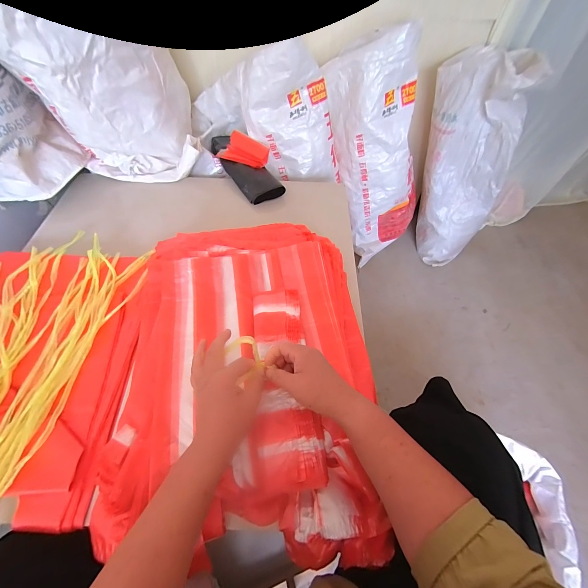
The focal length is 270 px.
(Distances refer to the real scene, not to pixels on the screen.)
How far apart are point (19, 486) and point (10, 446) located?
0.057 metres

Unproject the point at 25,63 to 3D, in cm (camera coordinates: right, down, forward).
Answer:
(-51.7, -44.4, 51.2)

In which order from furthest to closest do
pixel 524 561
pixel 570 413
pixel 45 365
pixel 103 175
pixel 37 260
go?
1. pixel 570 413
2. pixel 103 175
3. pixel 37 260
4. pixel 45 365
5. pixel 524 561

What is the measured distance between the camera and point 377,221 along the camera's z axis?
105.9 cm

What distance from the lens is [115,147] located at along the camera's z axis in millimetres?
693

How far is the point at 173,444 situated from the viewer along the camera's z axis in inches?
15.05

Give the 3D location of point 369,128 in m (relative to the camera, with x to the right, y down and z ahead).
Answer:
(0.232, -0.511, 0.817)

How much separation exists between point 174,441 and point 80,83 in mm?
742

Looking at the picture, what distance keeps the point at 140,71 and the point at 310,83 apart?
0.418 metres

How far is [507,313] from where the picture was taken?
1088 millimetres

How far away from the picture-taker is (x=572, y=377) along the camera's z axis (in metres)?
0.998

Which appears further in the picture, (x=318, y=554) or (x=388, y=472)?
(x=318, y=554)

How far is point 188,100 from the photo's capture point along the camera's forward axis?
0.817 metres

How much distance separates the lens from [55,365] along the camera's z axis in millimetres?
466

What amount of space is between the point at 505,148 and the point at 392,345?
736mm

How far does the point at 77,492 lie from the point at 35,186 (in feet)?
2.238

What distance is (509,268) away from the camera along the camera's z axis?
116.3 cm

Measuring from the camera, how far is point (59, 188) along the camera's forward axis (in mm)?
687

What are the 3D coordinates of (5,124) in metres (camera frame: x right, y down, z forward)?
(-0.600, -0.354, 0.553)

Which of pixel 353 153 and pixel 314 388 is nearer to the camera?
pixel 314 388

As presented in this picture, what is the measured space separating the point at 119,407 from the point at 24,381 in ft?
0.527

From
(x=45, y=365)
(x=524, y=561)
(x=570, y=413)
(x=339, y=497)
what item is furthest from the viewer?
(x=570, y=413)

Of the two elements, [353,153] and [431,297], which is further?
[431,297]
